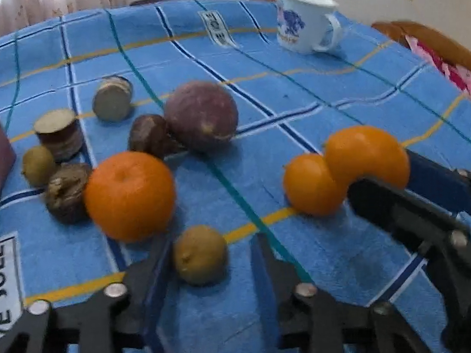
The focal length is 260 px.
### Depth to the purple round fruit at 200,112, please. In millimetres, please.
157 millimetres

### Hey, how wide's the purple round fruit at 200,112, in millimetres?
46 millimetres

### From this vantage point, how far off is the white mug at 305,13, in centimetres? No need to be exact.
32 centimetres

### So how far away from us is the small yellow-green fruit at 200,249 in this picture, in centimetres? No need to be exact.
11 centimetres

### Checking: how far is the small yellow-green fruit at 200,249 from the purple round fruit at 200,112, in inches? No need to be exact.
3 inches

